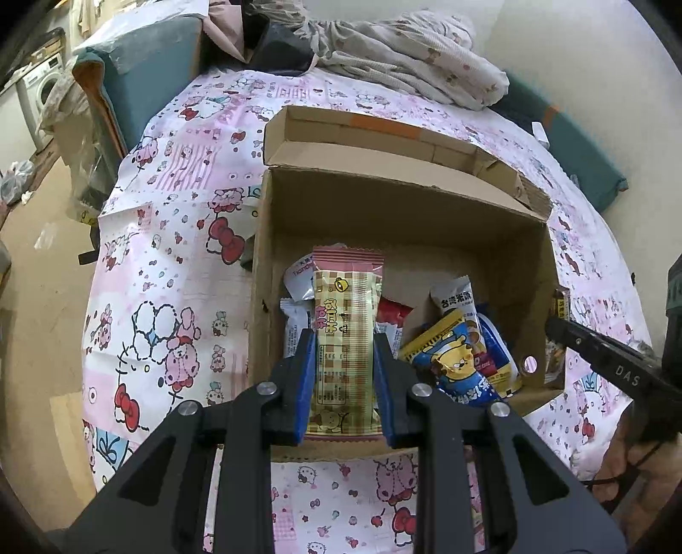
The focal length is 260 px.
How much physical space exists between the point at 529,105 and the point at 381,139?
1156 millimetres

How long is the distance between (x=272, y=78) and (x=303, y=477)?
809 millimetres

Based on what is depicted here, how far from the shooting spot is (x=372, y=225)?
0.238m

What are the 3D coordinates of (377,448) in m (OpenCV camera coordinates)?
(0.021, 0.109, 0.136)

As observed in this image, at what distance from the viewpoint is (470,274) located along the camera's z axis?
29.1 cm

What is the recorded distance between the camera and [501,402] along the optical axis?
0.063 meters

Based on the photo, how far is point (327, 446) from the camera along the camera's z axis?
0.136 m

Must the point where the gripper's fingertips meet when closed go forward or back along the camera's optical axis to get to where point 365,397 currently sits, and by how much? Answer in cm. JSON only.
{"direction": "back", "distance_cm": 2.5}

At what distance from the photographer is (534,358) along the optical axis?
219 millimetres

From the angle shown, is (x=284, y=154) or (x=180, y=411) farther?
(x=284, y=154)

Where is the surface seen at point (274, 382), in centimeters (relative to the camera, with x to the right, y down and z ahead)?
(-2.3, 3.8, 8.2)

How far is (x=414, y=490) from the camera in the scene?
182mm

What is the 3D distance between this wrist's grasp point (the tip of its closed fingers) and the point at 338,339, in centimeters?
1.9

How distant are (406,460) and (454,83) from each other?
104.9cm

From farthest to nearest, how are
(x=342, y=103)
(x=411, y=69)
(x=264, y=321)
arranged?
(x=411, y=69)
(x=342, y=103)
(x=264, y=321)

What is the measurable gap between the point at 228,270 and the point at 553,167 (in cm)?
111.6

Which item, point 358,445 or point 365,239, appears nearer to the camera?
point 358,445

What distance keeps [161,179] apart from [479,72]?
0.976 m

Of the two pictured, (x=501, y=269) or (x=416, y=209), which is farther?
(x=501, y=269)

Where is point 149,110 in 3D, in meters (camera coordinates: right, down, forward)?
(-0.351, -0.296, 0.310)

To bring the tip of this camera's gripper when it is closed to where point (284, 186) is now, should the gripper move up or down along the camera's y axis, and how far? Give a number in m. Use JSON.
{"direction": "up", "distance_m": 0.096}

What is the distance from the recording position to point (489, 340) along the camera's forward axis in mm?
228

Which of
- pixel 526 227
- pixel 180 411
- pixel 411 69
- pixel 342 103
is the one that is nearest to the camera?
pixel 180 411

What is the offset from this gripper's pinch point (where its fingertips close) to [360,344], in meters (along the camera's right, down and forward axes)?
(0.008, -0.004, -0.019)

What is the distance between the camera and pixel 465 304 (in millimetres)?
239

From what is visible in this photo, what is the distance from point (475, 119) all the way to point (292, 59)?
64.5cm

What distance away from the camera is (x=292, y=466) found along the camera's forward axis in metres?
0.177
